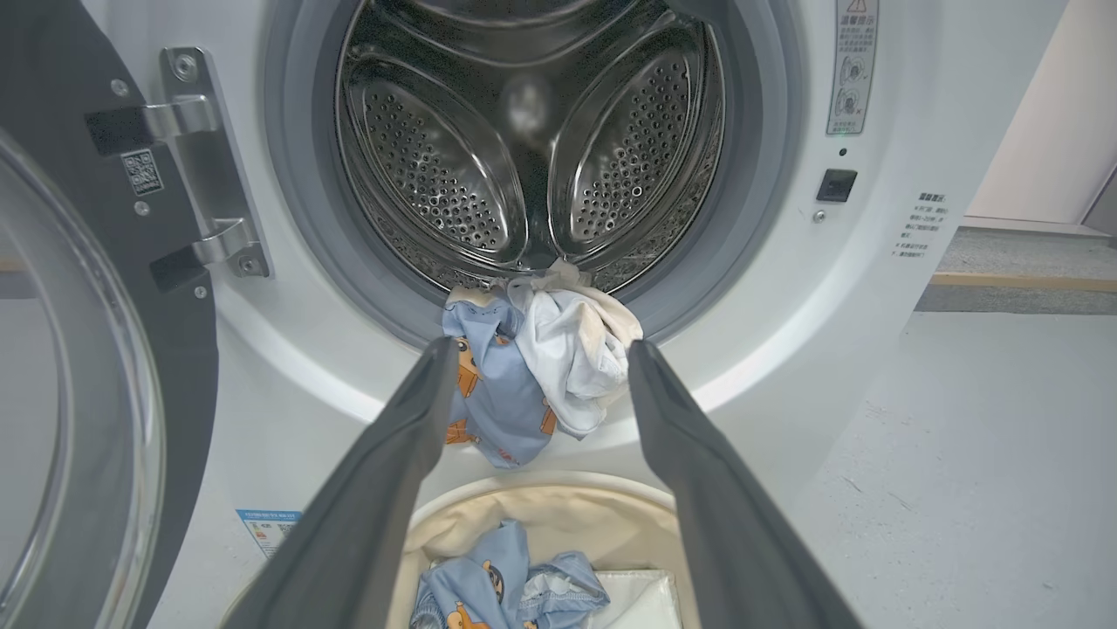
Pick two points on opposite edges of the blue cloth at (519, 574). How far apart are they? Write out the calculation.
Actual span ≈ 15.9 cm
Endpoints: (423, 574), (592, 574)
Apparent span = 592 − 423 = 169 px
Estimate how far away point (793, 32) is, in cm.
23.9
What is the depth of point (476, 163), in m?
0.62
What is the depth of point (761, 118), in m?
0.27
